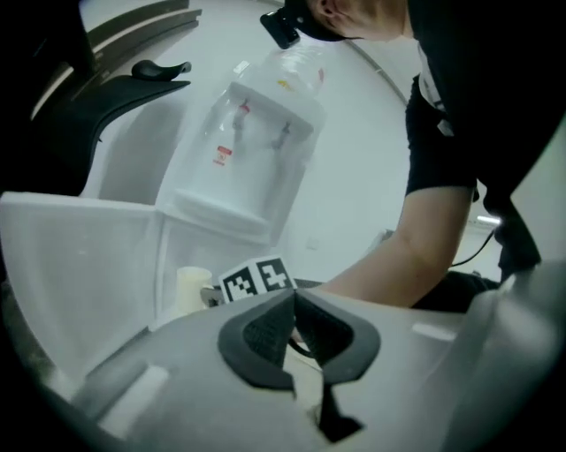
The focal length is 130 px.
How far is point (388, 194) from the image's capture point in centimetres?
114.0

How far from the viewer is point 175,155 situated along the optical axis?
8.25 inches

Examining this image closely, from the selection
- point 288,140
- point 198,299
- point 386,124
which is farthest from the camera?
point 386,124

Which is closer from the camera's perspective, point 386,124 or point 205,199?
point 205,199

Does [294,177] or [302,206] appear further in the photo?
[302,206]

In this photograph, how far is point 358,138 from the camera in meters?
0.897

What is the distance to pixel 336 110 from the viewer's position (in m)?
0.789

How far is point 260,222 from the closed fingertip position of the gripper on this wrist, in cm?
22.4

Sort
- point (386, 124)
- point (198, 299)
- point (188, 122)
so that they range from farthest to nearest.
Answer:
point (386, 124)
point (188, 122)
point (198, 299)

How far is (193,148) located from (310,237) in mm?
789

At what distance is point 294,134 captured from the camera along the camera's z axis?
303 millimetres

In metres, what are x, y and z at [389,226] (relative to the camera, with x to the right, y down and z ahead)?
(1.104, 0.009, 1.229)

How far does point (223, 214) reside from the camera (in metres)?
0.275

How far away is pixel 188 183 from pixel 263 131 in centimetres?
20.7

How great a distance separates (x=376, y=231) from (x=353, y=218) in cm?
38.3

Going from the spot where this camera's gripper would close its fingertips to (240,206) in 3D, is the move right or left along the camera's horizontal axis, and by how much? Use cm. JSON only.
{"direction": "left", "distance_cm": 11.6}

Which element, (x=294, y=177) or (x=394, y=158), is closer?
(x=294, y=177)

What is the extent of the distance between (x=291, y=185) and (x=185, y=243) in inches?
11.78

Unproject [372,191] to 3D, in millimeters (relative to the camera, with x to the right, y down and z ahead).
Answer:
(757, -305, 1039)

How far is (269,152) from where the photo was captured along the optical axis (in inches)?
11.63

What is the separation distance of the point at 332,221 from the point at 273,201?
0.698 meters

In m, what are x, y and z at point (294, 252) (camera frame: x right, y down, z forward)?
(0.054, 0.180, 0.863)

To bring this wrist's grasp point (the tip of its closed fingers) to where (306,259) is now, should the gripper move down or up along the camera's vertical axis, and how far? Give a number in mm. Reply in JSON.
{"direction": "down", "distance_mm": 180}

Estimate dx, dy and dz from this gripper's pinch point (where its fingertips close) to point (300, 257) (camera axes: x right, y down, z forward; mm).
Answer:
(83, 162, 775)

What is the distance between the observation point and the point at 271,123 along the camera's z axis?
275 mm

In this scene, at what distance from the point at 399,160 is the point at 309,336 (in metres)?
1.843

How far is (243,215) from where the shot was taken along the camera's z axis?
0.294 meters
